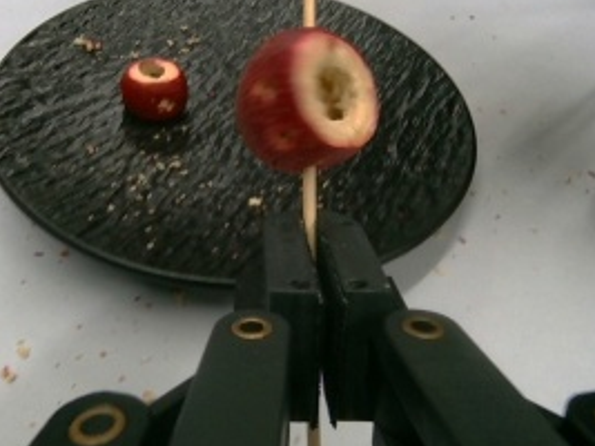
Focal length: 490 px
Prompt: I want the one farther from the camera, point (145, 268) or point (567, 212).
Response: Point (567, 212)

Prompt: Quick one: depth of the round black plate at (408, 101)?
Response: Roughly 23.8 centimetres

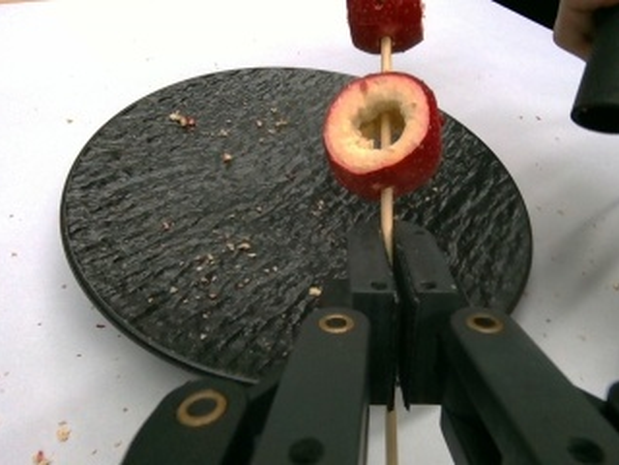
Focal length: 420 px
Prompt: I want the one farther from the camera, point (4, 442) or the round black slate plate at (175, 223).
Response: The round black slate plate at (175, 223)

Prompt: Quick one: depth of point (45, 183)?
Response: Roughly 21.3 centimetres

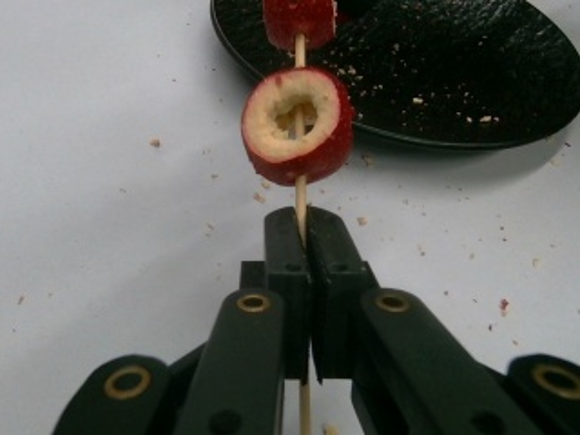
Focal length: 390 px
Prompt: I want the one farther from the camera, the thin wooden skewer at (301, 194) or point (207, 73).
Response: Point (207, 73)

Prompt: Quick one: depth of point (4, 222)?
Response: Roughly 13.9 centimetres

